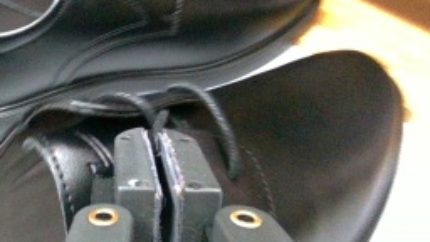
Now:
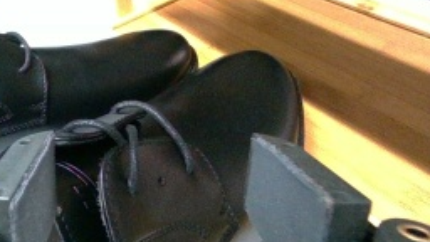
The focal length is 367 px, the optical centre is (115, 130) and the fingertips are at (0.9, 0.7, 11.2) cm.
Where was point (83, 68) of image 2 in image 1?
out of view
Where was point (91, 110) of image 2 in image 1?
[218, 29]
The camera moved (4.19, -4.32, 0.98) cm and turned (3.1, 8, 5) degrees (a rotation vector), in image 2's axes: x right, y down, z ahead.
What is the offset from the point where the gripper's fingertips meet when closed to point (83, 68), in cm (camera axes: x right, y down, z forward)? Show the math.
Match in image 1: out of view, so can't triangulate
Depth by eye ≈ 23.7 cm
Right of the camera = (x - centre x) * depth / focal length = (83 - 115) * 23.7 / 367 = -2.1 cm
Down from the camera = (y - centre y) * depth / focal length = (68 - 130) * 23.7 / 367 = -4.0 cm
From the fingertips = (right, down, depth) - fingertips = (-2.1, -4.0, 23.7) - (0.9, 0.7, 11.2) = (-3.0, -4.7, 12.5) cm
If I closed now, would that point be between the fingertips? no
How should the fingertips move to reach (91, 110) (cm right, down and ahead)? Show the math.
Match in image 1: (218, 29)
Lens distortion: small
Without the rotation = (218, 29) rotated by (-3.1, -8, -5) degrees = (156, 46)
Shift in x = 156 - 91 = 65 px
Pixels from centre = 156 - 115 = 41 px
Depth = (focal length * move right - pixels from centre * move ahead) / shift = (367 * 4.19 - 41 * 0.98) / 65 = (1537.73 - 40.18) / 65 = 1497.55 / 65 = 23.0 cm
Right of the camera = (x - centre x) * depth / focal length = (91 - 115) * 23.0 / 367 = -1.5 cm
Down from the camera = (y - centre y) * depth / focal length = (110 - 130) * 23.0 / 367 = -1.3 cm
From the fingertips = (right, down, depth) - fingertips = (-1.5, -1.3, 23.0) - (0.9, 0.7, 11.2) = (-2.4, -2.0, 11.8) cm
If I closed now, would that point be between the fingertips? no
